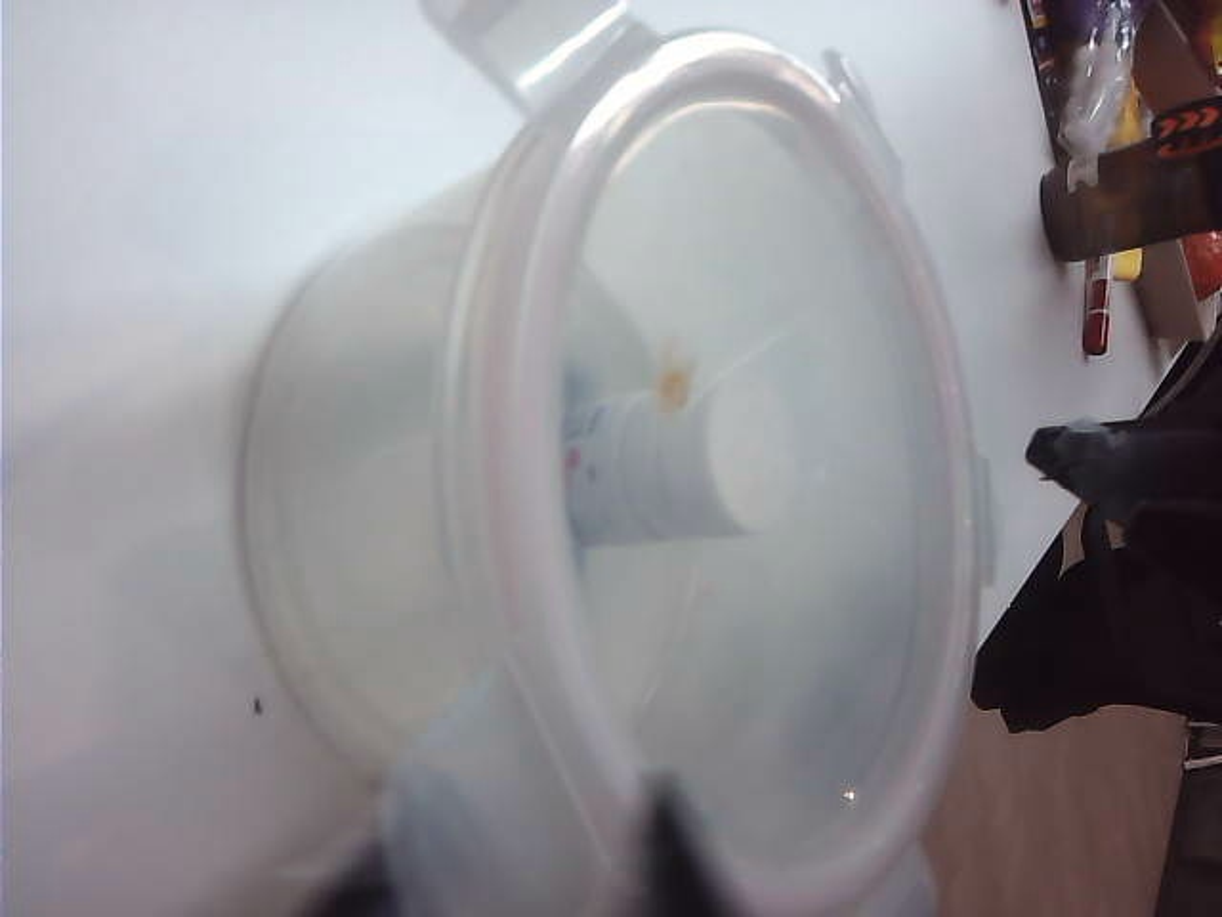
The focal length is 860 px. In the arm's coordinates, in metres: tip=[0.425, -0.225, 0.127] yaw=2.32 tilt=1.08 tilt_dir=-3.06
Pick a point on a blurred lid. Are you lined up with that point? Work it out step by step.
Blurred lid: pixel (501, 537)
Spot straight below the gripper: (192, 757)
Error right in the picture: about -0.002 m
Error up in the picture: about 0.030 m
Picture right, in the arm's axes = (cos(yaw), sin(yaw)) = (cos(2.32), sin(2.32)) = (-0.681, 0.732)
Picture up, in the arm's axes = (-sin(yaw), cos(yaw)) = (-0.732, -0.681)
Move = error right * picture right + error up * picture up = -0.002 * (-0.681, 0.732) + 0.030 * (-0.732, -0.681) = (-0.021, -0.022) m
New position = tip + move = (0.425, -0.225) + (-0.021, -0.022) = (0.404, -0.247) m
Distance to move = sqrt((-0.021)^2 + (-0.022)^2) = 0.030 m
Lined up (within 0.02 m)? 0.030 >= 0.02, so no
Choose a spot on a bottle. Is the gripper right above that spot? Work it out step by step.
Bottle: pixel (659, 480)
Spot straight below the gripper: (192, 757)
Error right in the picture: about 0.060 m
Error up in the picture: about 0.054 m
Picture right, in the arm's axes = (cos(yaw), sin(yaw)) = (cos(2.32), sin(2.32)) = (-0.681, 0.732)
Picture up, in the arm's axes = (-sin(yaw), cos(yaw)) = (-0.732, -0.681)
Move = error right * picture right + error up * picture up = 0.060 * (-0.681, 0.732) + 0.054 * (-0.732, -0.681) = (-0.080, 0.007) m
New position = tip + move = (0.425, -0.225) + (-0.080, 0.007) = (0.345, -0.218) m
Distance to move = sqrt((-0.080)^2 + 0.007^2) = 0.080 m
Lined up (within 0.02 m)? 0.080 >= 0.02, so no
